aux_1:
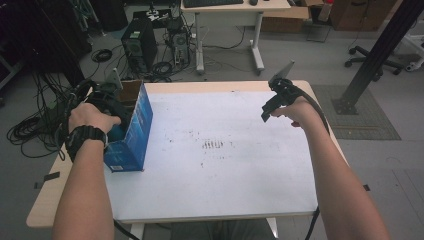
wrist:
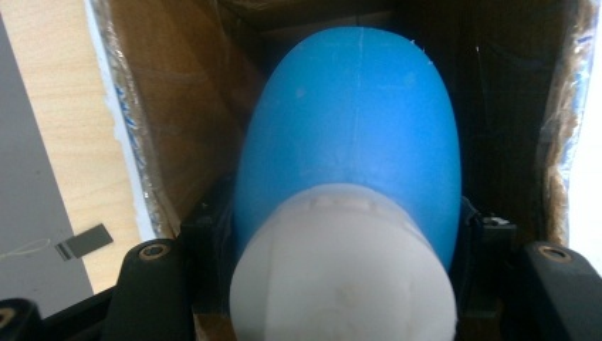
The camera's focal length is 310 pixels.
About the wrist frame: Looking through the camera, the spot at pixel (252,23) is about 0.177 m away.
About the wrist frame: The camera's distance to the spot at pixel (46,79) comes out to 0.259 m.
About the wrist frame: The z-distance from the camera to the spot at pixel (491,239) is 0.071 m.
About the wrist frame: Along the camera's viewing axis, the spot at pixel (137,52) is 0.076 m out.
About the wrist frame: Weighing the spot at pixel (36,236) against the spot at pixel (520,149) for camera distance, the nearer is the spot at pixel (520,149).
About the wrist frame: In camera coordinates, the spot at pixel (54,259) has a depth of 1.032 m.
